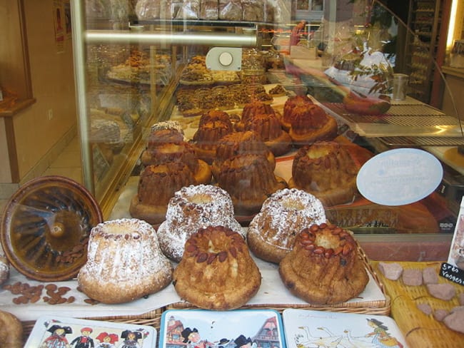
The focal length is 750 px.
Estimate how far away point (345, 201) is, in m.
1.824
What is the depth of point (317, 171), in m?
1.850
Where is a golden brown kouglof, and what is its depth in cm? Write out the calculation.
Location: (324, 266)
Opposite edges: (285, 255), (368, 278)
Size in the image = √((368 − 285)² + (278 − 255)²) = 86 px
Real size ≈ 16.5 cm
Distance = focal length × real size ÷ size in the image = 750 × 16.5 ÷ 86 = 143.9 cm
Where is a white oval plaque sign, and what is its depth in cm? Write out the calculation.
Location: (400, 177)
Opposite edges: (357, 184), (442, 169)
Size in the image = √((442 − 357)² + (184 − 169)²) = 86 px
Real size ≈ 19.5 cm
Distance = focal length × real size ÷ size in the image = 750 × 19.5 ÷ 86 = 170.1 cm
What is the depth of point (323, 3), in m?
2.122
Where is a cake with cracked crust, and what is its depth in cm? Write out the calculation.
Location: (216, 270)
Opposite edges: (192, 234), (241, 305)
Size in the image = √((241 − 192)² + (305 − 234)²) = 86 px
Real size ≈ 16.2 cm
Distance = focal length × real size ÷ size in the image = 750 × 16.2 ÷ 86 = 141.3 cm
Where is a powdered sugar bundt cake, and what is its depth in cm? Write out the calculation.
Location: (123, 262)
Opposite edges: (78, 284), (158, 245)
Size in the image = √((158 − 78)² + (284 − 245)²) = 89 px
Real size ≈ 17.0 cm
Distance = focal length × real size ÷ size in the image = 750 × 17.0 ÷ 89 = 143.3 cm
